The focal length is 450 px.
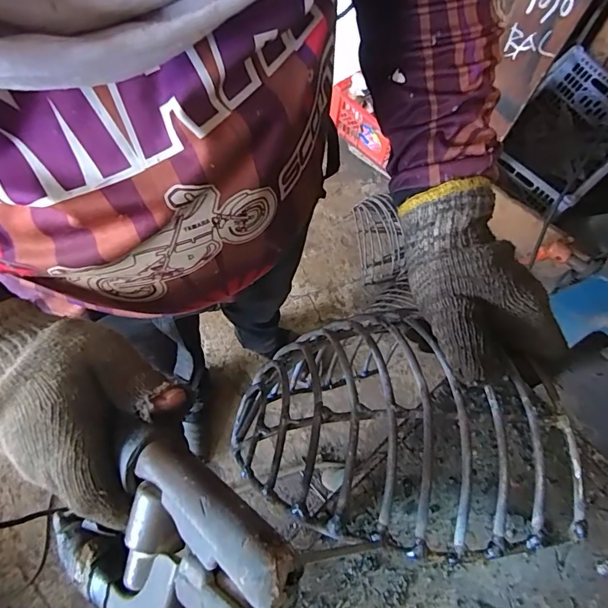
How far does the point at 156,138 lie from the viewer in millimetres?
209

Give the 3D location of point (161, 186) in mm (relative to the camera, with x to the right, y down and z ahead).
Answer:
(-67, -55, 212)

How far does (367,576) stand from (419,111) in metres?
0.285

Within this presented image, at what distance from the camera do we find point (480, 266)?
11.26 inches

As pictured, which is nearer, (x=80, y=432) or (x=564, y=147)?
(x=80, y=432)

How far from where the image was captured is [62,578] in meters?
1.007

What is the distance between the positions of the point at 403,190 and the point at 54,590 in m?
1.158

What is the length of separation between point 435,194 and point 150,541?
261 mm

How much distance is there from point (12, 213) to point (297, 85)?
15.7cm

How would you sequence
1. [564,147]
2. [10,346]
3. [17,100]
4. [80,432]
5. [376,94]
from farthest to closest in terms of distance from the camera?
[564,147] → [376,94] → [10,346] → [80,432] → [17,100]

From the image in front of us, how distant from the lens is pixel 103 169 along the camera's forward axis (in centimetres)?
20.8

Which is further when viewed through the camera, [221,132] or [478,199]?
[478,199]

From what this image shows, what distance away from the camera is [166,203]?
214 millimetres

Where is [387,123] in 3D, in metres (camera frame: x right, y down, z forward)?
(0.060, -0.130, 0.321)

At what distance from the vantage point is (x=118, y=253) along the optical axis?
232 millimetres

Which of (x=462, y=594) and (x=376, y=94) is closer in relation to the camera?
(x=462, y=594)

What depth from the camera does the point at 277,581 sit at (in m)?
0.147

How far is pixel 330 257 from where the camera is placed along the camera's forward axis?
1329 mm

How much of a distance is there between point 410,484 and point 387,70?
267 millimetres

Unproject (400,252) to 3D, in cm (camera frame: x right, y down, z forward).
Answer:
(26.4, -14.0, 122.1)

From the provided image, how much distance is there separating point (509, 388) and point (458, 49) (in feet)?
0.703

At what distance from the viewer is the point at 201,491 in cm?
18.6

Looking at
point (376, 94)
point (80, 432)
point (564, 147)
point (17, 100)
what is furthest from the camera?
point (564, 147)
